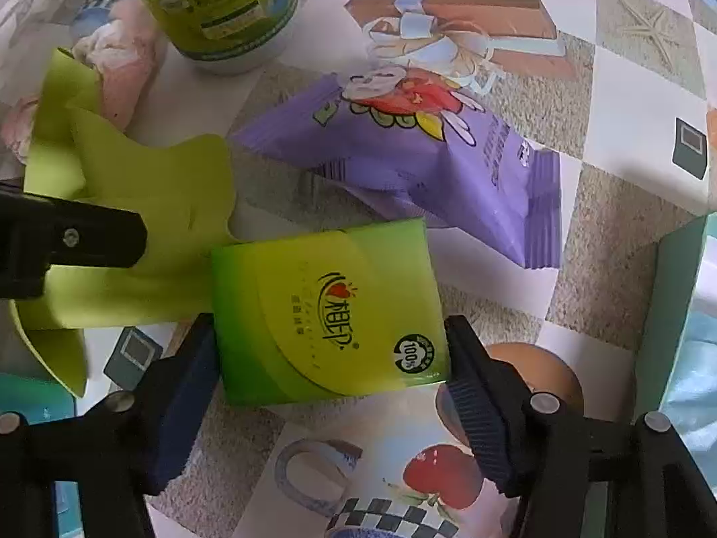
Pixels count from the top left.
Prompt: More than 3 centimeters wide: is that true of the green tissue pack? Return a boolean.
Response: true

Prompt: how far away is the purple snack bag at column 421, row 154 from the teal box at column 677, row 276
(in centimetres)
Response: Straight line: 9 centimeters.

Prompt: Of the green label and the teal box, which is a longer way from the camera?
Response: The more distant is the green label.

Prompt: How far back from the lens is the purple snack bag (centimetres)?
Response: Its depth is about 10 centimeters.

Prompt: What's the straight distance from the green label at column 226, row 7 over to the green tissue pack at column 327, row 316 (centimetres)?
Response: Just about 10 centimeters.

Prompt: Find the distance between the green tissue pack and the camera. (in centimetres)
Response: 11 centimeters.

